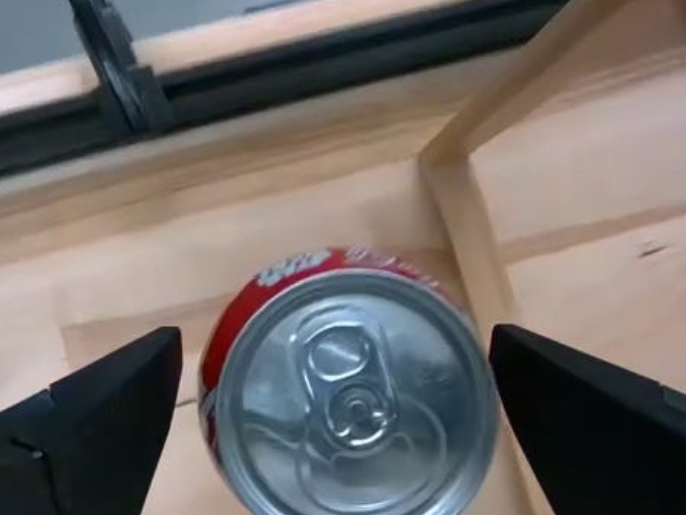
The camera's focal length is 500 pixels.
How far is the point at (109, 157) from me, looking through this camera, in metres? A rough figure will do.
about 0.20 m

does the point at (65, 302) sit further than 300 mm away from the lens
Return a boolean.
false

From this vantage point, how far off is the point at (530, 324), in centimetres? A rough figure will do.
about 23 cm

